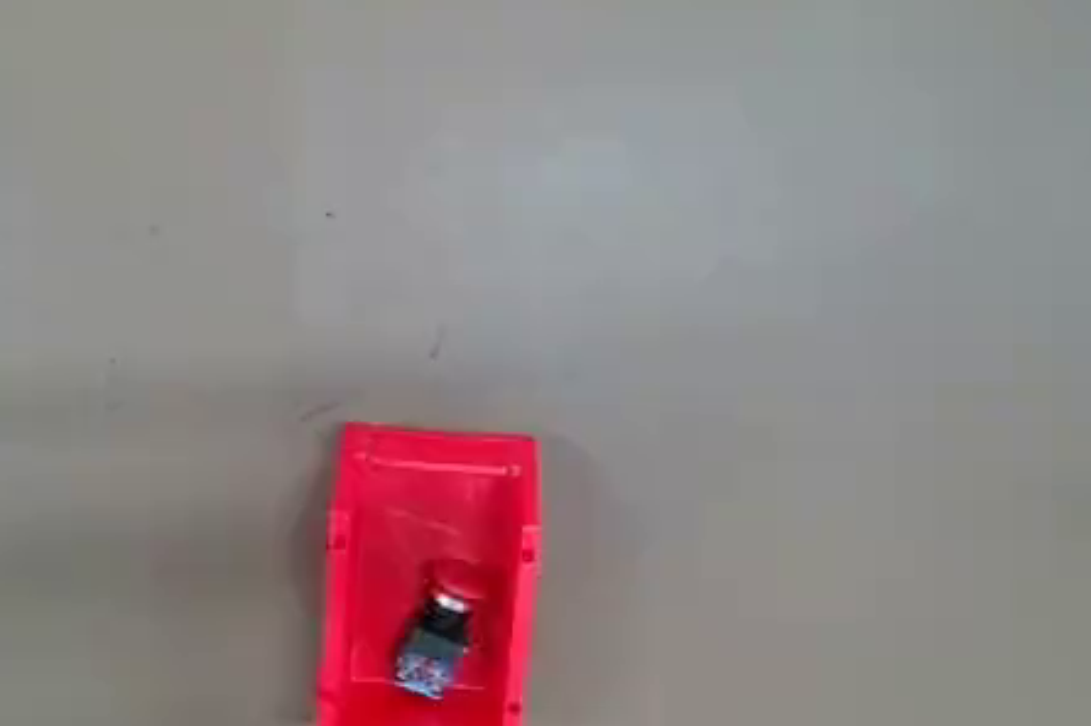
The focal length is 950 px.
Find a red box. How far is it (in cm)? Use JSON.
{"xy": [422, 496], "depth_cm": 57.1}
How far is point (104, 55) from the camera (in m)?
0.533
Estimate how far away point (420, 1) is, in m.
0.534
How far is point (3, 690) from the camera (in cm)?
59.3
